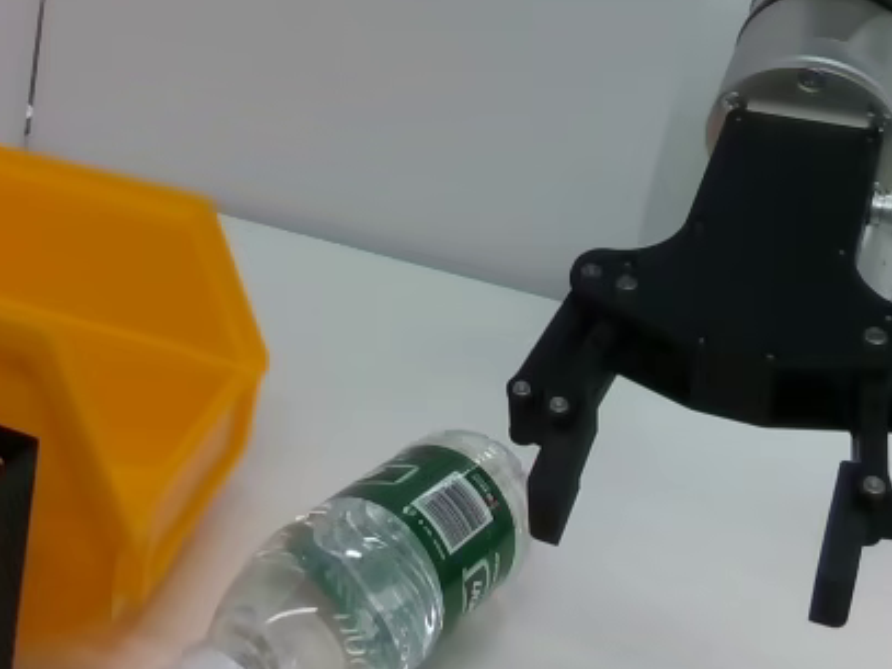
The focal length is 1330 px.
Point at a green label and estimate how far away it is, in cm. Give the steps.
Pixel: (439, 494)
Edges: (395, 459), (494, 588)
Span in the image = √((494 - 395)² + (588 - 459)²) = 163 px
Actual span ≈ 5.4 cm
Distance from the camera = focal length · actual span / span in the image = 1330 · 5.4 / 163 = 44.1 cm
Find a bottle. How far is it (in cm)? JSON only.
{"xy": [351, 595], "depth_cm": 40.4}
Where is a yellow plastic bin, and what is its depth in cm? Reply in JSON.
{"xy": [53, 299], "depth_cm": 51.9}
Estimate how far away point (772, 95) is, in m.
0.381
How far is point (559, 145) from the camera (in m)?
0.805
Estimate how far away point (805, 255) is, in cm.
34.2
